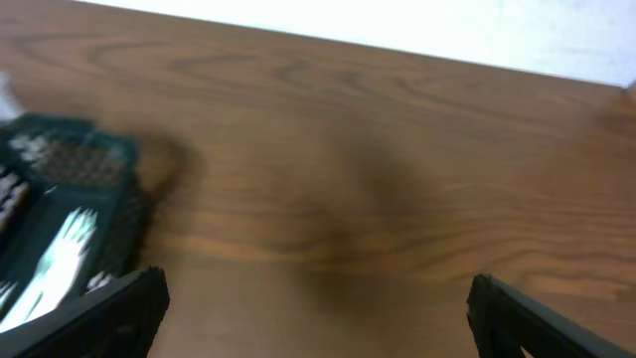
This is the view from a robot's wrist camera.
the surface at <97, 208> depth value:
30.3cm
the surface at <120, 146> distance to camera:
24.9cm
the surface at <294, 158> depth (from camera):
36.9cm
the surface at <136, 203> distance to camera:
27.8cm
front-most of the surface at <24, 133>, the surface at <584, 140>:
the surface at <24, 133>
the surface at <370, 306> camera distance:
29.4cm
